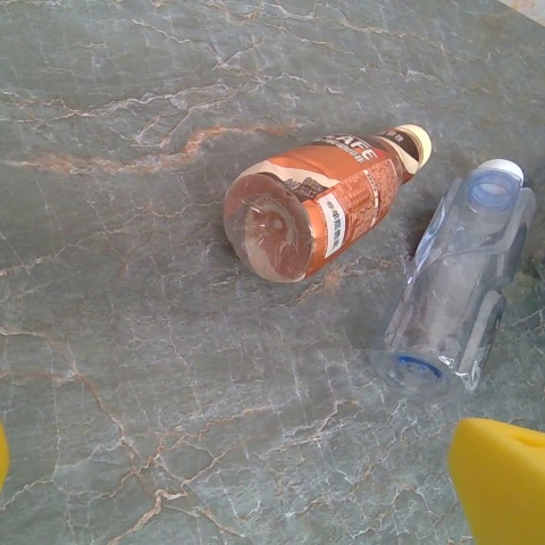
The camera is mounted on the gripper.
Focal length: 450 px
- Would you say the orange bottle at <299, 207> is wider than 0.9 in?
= Yes
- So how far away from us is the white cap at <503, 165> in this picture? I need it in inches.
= 12.0
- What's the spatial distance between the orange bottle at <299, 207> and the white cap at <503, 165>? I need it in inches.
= 7.9
